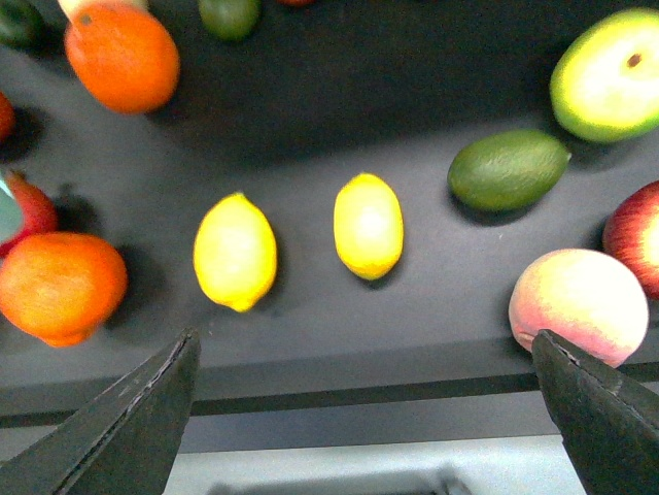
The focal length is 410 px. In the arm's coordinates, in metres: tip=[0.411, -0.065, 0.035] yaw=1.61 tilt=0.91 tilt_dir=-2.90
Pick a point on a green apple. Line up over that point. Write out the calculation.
Green apple: at (608, 77)
Where the gripper would land: (410, 386)
Gap right in the picture ~ 0.132 m
Gap up in the picture ~ 0.174 m
Picture right, in the arm's axes = (cos(yaw), sin(yaw)) = (cos(1.61), sin(1.61)) = (-0.039, 0.999)
Picture up, in the arm's axes = (-sin(yaw), cos(yaw)) = (-0.999, -0.039)
Move = gap right * picture right + gap up * picture up = 0.132 * (-0.039, 0.999) + 0.174 * (-0.999, -0.039) = (-0.179, 0.125) m
New position = tip + move = (0.411, -0.065) + (-0.179, 0.125) = (0.232, 0.060) m
Distance to move = sqrt((-0.179)**2 + 0.125**2) = 0.218 m
Already lined up (within 0.02 m)? 0.218 >= 0.02, so no
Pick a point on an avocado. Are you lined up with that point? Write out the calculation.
Avocado: at (507, 168)
Where the gripper would land: (410, 386)
Gap right in the picture ~ 0.072 m
Gap up in the picture ~ 0.130 m
Picture right, in the arm's axes = (cos(yaw), sin(yaw)) = (cos(1.61), sin(1.61)) = (-0.039, 0.999)
Picture up, in the arm's axes = (-sin(yaw), cos(yaw)) = (-0.999, -0.039)
Move = gap right * picture right + gap up * picture up = 0.072 * (-0.039, 0.999) + 0.130 * (-0.999, -0.039) = (-0.133, 0.067) m
New position = tip + move = (0.411, -0.065) + (-0.133, 0.067) = (0.278, 0.002) m
Distance to move = sqrt((-0.133)**2 + 0.067**2) = 0.149 m
Lined up (within 0.02 m)? 0.149 >= 0.02, so no
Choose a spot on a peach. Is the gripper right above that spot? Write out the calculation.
Peach: at (582, 303)
Where the gripper would land: (410, 386)
Gap right in the picture ~ 0.092 m
Gap up in the picture ~ 0.036 m
Picture right, in the arm's axes = (cos(yaw), sin(yaw)) = (cos(1.61), sin(1.61)) = (-0.039, 0.999)
Picture up, in the arm's axes = (-sin(yaw), cos(yaw)) = (-0.999, -0.039)
Move = gap right * picture right + gap up * picture up = 0.092 * (-0.039, 0.999) + 0.036 * (-0.999, -0.039) = (-0.040, 0.091) m
New position = tip + move = (0.411, -0.065) + (-0.040, 0.091) = (0.371, 0.026) m
Distance to move = sqrt((-0.040)**2 + 0.091**2) = 0.099 m
Lined up (within 0.02 m)? 0.099 >= 0.02, so no
